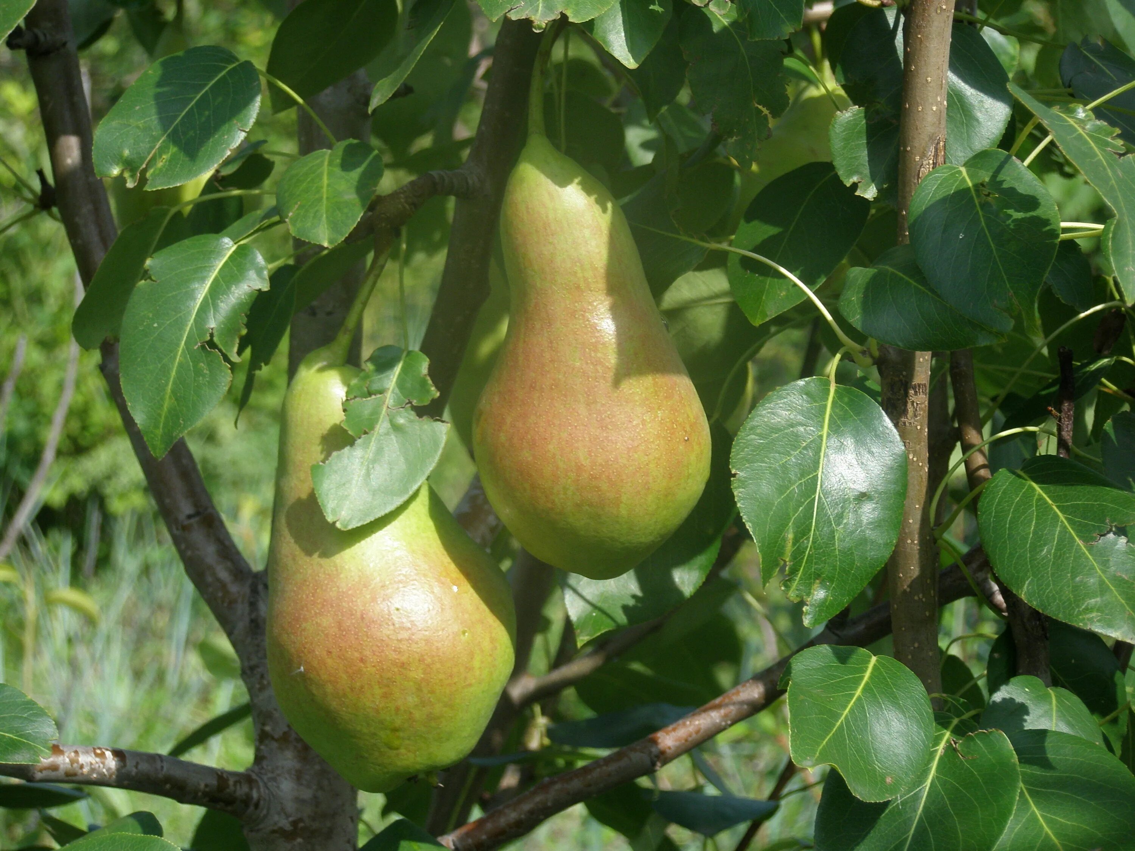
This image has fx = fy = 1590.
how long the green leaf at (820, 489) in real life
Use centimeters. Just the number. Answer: 6.7
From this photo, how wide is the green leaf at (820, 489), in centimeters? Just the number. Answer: 4.7
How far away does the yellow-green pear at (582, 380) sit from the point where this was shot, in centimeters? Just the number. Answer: 47.0
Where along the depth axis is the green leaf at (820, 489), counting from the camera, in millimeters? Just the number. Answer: 445
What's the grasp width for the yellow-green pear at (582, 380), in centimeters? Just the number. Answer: 6.2
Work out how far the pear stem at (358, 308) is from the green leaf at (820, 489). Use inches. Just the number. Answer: 6.2
